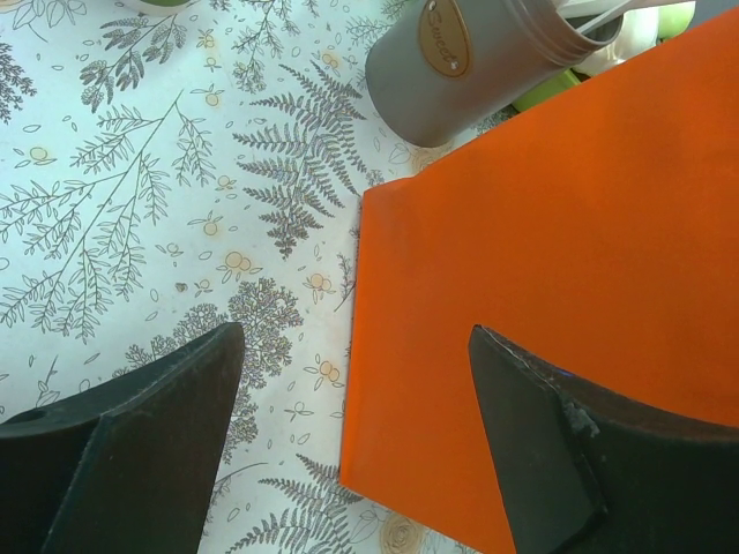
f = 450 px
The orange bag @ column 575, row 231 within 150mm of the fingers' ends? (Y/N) Y
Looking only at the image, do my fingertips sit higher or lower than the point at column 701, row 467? higher
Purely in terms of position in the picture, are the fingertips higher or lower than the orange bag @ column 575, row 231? lower
